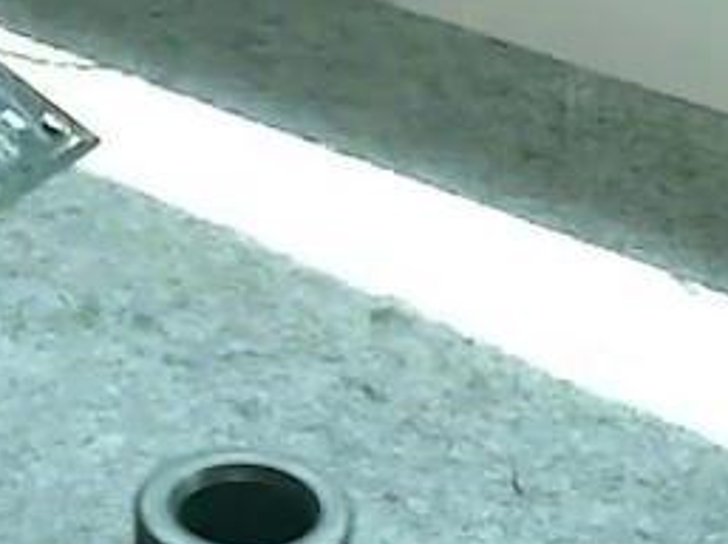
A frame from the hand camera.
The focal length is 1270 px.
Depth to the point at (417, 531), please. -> 27.9 cm
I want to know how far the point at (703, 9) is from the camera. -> 45.7 cm
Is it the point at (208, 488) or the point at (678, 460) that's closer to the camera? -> The point at (208, 488)
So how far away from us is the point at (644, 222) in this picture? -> 39.8 cm
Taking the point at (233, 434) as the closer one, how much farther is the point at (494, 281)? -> 6.6 cm
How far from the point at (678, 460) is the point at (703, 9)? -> 20.1 cm
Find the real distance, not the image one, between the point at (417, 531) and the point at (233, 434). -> 4.9 cm
